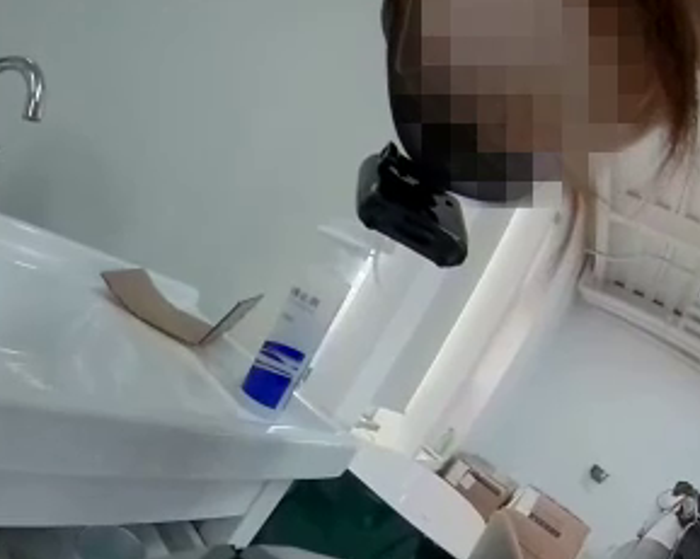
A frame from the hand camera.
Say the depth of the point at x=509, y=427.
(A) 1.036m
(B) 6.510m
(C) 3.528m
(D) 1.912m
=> (C)
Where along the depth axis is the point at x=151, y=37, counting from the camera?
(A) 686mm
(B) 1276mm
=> (A)
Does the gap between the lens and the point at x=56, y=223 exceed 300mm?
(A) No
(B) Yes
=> (B)
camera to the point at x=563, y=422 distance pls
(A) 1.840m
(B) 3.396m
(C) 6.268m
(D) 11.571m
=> (B)
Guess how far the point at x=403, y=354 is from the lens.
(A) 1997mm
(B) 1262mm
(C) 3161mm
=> (A)
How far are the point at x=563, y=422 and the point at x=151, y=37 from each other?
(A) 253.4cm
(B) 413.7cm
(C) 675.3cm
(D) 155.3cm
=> (B)
